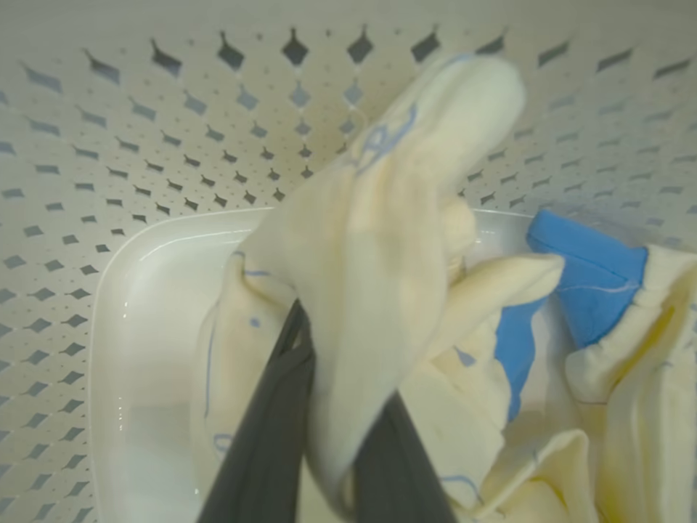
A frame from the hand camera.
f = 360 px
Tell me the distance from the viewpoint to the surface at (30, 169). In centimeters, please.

I'd say 10.0cm.

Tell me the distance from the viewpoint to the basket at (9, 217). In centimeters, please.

I'd say 10.9cm.

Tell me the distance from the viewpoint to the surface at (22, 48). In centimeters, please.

I'd say 6.4cm.

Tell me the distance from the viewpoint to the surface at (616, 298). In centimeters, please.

I'd say 12.5cm.

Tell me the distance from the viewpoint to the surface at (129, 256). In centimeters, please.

I'd say 15.4cm.

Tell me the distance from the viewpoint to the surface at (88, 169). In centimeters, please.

I'd say 10.9cm.

